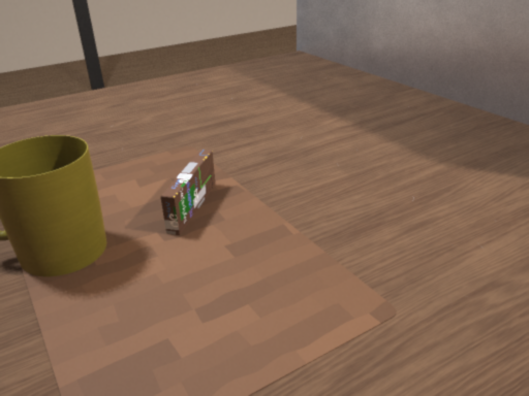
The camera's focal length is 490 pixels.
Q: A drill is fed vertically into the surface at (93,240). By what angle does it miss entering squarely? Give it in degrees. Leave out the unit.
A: 87
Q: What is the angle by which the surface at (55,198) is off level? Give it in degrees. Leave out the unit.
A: 89
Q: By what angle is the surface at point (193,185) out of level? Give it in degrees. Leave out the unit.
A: 90
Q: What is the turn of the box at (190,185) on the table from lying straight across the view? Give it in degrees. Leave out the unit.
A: 76
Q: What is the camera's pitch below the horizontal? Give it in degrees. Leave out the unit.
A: 30
